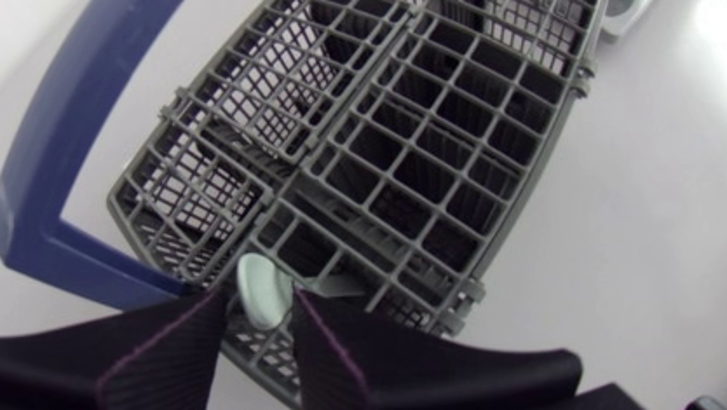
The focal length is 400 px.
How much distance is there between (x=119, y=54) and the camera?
5.4 centimetres

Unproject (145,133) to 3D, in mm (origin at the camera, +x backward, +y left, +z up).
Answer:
(-315, 196, 66)

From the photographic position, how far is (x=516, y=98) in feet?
0.454

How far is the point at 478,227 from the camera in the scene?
0.425 ft

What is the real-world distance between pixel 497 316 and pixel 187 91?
0.213 m

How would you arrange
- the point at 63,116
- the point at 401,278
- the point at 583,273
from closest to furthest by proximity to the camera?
the point at 63,116 → the point at 401,278 → the point at 583,273

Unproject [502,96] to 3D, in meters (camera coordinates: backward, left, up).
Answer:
(-0.140, -0.054, 0.039)

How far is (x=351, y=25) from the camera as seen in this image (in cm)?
16.0

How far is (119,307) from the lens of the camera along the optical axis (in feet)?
0.278

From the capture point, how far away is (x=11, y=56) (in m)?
0.404

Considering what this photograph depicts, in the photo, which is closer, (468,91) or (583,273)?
(468,91)

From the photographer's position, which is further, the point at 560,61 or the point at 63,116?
the point at 560,61

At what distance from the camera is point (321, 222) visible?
0.136m

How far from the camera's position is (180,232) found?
141 millimetres

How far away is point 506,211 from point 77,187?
37.7cm

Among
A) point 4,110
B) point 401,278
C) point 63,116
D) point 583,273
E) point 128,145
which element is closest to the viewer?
point 63,116

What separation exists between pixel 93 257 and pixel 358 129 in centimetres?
9.9

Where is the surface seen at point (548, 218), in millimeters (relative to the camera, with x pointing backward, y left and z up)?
(-239, -122, -9)

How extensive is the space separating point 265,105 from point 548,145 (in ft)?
0.362

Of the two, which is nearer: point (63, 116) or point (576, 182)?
point (63, 116)

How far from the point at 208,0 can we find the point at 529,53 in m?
0.350

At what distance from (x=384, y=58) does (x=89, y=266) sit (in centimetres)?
12.6

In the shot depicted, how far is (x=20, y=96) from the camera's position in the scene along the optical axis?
391 millimetres
